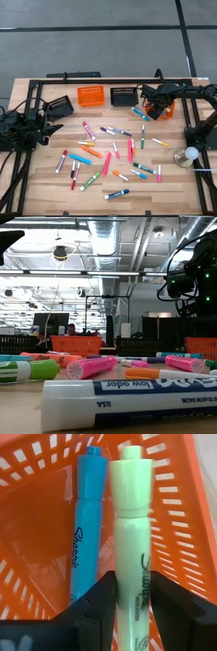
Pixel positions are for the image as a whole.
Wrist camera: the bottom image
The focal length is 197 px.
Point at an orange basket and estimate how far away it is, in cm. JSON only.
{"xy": [4, 512], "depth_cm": 11.4}
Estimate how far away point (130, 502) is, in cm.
8.3
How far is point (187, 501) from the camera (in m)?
0.099
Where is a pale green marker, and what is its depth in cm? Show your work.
Pixel: (132, 537)
Opposite edges: (114, 548), (150, 548)
Span in pixels = 150 - 114 = 36 px
True span: about 1.7 cm
Distance = focal length * true span / span in pixels = 197 * 1.7 / 36 = 9.3 cm
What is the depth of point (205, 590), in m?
0.129
